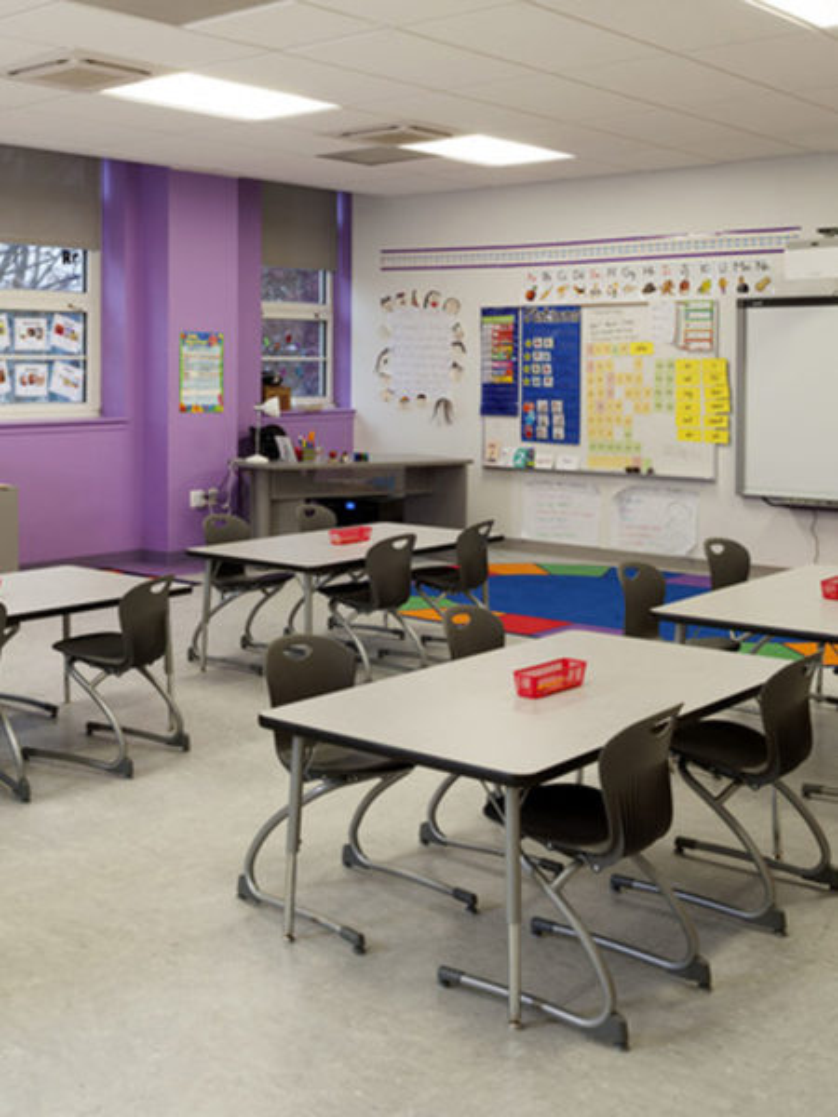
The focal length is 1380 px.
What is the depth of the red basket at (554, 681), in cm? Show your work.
Edges: (514, 688), (586, 669)
True size ≈ 20.5 cm
Size in the image = √((586 − 514)² + (688 − 669)²) = 74 px
Distance = focal length × true size / size in the image = 1380 × 20.5 / 74 = 382.3 cm
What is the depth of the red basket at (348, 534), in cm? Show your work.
Edges: (330, 537), (371, 531)
True size ≈ 21.4 cm
Size in the image = √((371 − 330)² + (537 − 531)²) = 41 px
Distance = focal length × true size / size in the image = 1380 × 21.4 / 41 = 720.3 cm
